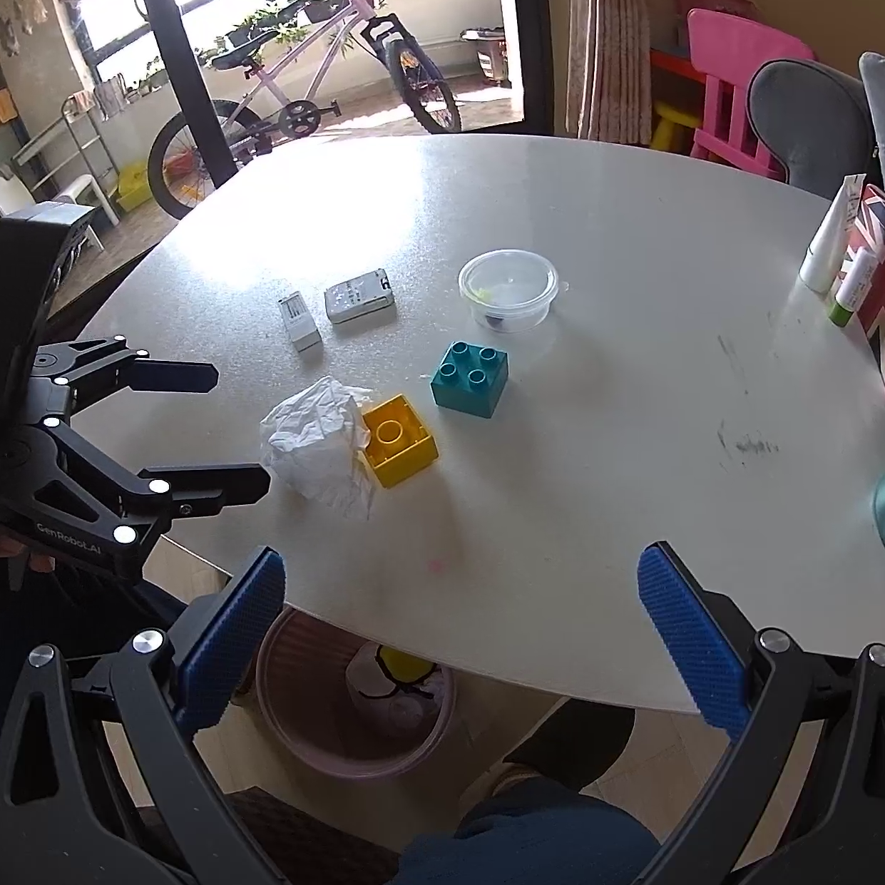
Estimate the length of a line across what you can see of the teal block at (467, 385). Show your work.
Real size ≈ 3.6 cm
Edges: (461, 411), (477, 346)
Apparent size = √((477 - 461)² + (411 - 346)²) = 67 px
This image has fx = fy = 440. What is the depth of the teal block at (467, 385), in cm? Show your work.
Depth = focal length × real size / apparent size = 440 × 3.6 / 67 = 23.6 cm
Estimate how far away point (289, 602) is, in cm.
18.7
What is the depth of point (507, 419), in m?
0.227
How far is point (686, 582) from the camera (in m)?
0.087
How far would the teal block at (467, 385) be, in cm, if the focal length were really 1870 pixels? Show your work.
Depth = focal length × real size / apparent size = 1870 × 3.6 / 67 = 100.5 cm
